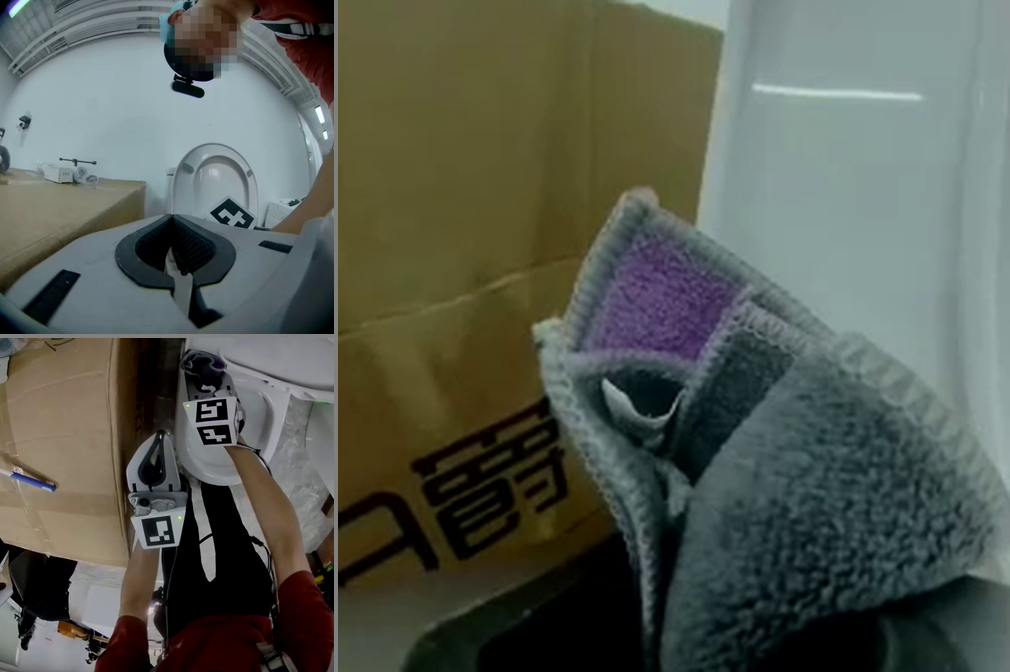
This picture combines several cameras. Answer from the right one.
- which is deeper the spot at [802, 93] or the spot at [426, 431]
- The spot at [426, 431].
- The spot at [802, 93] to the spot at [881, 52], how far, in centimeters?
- About 1.9 cm.
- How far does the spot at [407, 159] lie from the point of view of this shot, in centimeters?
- About 13.0 cm.
